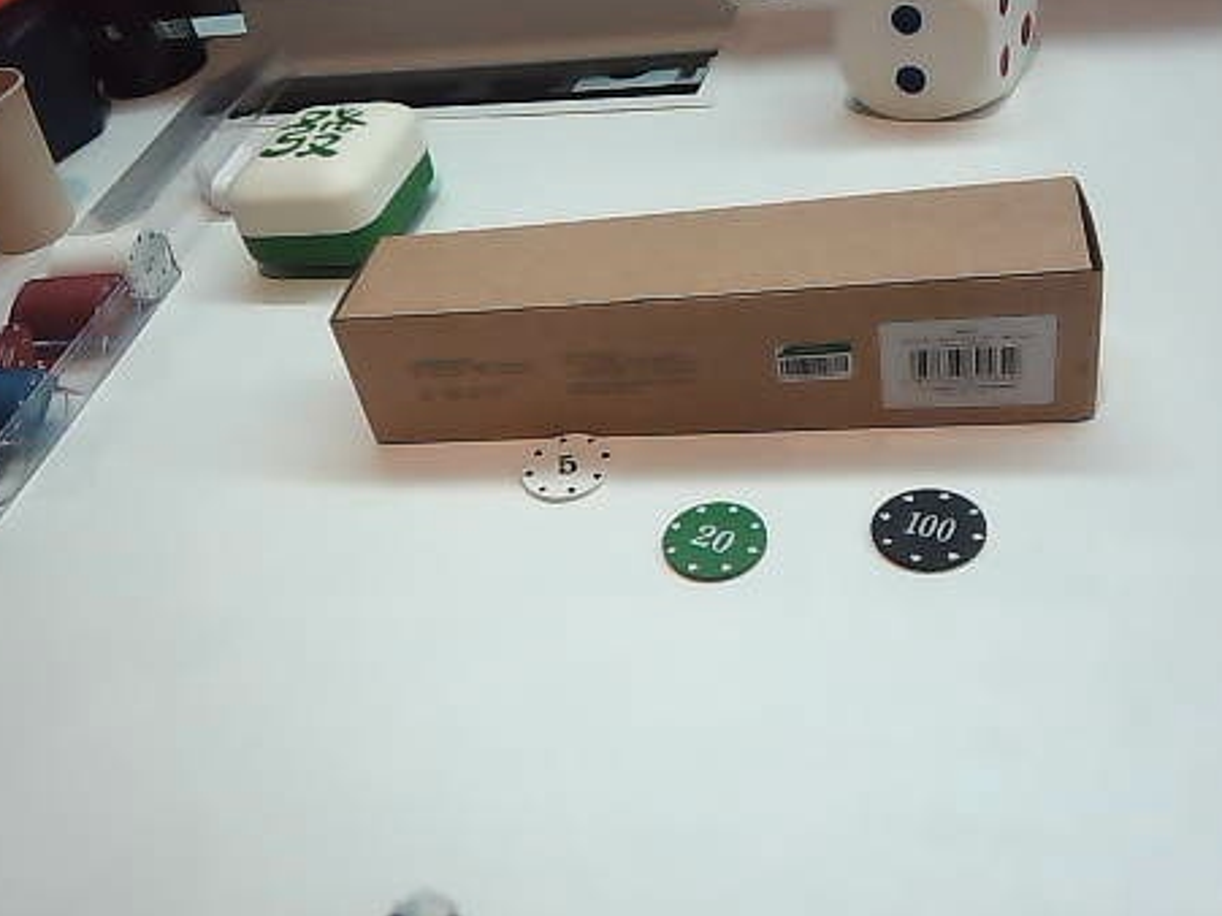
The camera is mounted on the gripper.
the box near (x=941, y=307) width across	89 mm
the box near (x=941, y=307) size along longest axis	289 mm
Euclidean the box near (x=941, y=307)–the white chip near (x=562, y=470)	161 mm
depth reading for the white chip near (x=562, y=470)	506 mm
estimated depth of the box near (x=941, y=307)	443 mm
